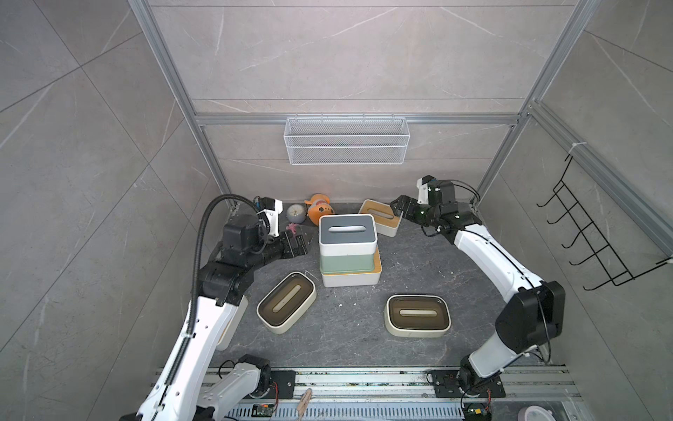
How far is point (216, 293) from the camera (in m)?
0.443
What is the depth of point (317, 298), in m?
0.921
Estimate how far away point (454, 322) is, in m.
0.870
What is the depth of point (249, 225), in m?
0.481
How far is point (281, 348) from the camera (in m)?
0.821
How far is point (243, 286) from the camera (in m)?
0.464
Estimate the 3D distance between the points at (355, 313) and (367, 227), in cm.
31.1
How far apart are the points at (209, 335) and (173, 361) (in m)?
0.059
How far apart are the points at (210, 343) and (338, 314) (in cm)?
52.9
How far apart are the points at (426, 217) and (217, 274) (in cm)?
53.5
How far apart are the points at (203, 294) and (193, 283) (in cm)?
3.4
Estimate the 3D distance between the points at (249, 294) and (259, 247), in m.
0.496
